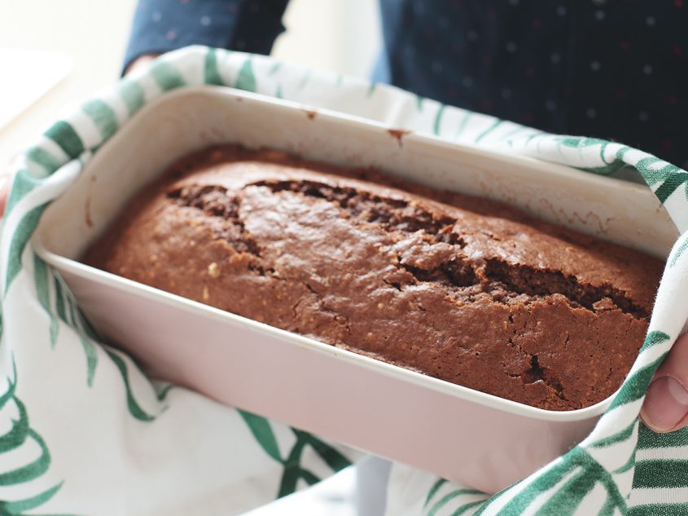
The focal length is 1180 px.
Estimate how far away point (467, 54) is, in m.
0.659
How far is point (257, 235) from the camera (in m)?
0.513
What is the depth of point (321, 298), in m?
0.492
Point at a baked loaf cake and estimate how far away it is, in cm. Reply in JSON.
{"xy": [393, 271], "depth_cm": 49.0}
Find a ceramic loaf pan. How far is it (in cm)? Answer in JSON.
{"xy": [305, 363], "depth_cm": 46.1}
